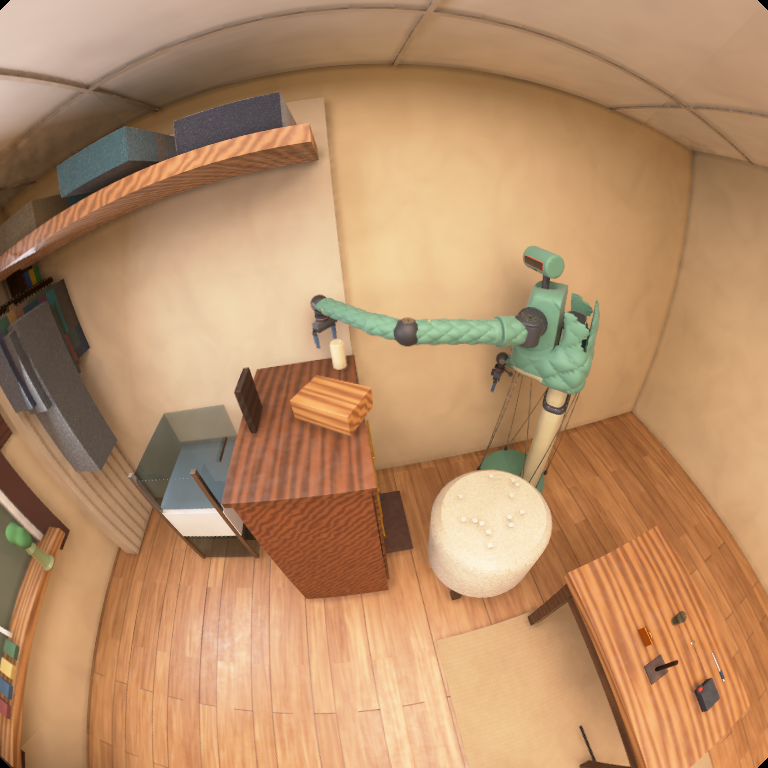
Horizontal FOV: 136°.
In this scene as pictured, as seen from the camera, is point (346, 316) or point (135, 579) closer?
point (346, 316)

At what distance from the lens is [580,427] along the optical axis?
270.4cm

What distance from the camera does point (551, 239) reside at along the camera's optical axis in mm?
1656

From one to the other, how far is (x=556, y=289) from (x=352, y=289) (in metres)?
1.047

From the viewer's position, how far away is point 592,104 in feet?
3.725

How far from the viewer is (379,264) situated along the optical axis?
1.630m

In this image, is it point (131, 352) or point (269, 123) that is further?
point (131, 352)

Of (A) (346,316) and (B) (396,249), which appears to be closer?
(A) (346,316)

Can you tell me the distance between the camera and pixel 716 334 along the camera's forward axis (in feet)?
5.246

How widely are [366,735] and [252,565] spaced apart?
1.343 metres

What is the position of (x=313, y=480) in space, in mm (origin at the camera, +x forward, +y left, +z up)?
(1073, 246, -336)

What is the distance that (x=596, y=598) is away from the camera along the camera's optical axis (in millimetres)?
919

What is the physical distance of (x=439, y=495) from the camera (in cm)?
160.4

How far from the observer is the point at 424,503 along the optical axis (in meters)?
2.244

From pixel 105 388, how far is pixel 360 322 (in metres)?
1.851

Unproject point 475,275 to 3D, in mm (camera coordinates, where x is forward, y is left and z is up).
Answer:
(1740, -527, 625)

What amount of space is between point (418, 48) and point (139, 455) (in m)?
3.104

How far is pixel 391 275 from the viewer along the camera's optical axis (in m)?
1.675

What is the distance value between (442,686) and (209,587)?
161.0 cm

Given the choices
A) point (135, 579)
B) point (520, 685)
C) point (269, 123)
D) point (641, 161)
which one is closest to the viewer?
point (269, 123)

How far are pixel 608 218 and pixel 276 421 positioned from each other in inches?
92.64

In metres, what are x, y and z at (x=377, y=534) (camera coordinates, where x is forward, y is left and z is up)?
(1.264, 0.027, -0.636)

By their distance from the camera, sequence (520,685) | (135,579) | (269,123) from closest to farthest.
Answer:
(269,123) < (520,685) < (135,579)
